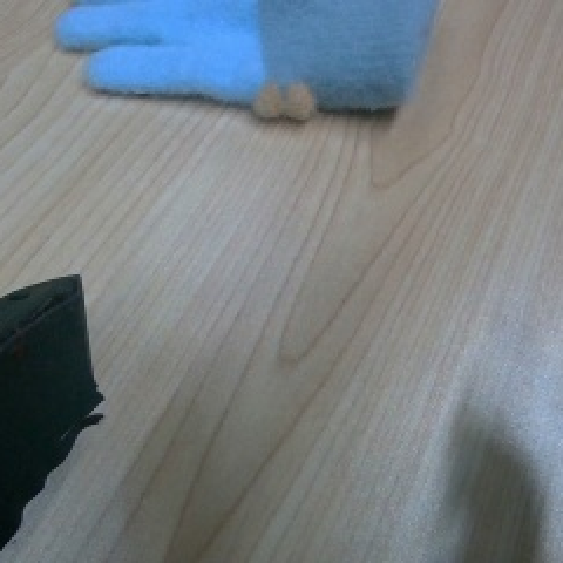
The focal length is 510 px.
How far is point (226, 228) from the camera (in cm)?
13.6
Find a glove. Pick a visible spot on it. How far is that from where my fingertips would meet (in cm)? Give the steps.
Where the fingertips would meet: pixel (332, 311), depth ≈ 11.2 cm
Glove: pixel (292, 57), depth ≈ 14.7 cm
Ahead = object depth − fingertip depth = 14.7 − 11.2 = 3.5 cm
Right of the fingertips ≈ -0.8 cm
Down from the fingertips ≈ -7.2 cm
Total distance = √(ahead² + right² + down²) = √(3.5² + (-0.8)² + (-7.2)²) = 8.0 cm
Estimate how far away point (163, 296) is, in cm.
12.5
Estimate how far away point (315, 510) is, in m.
0.100
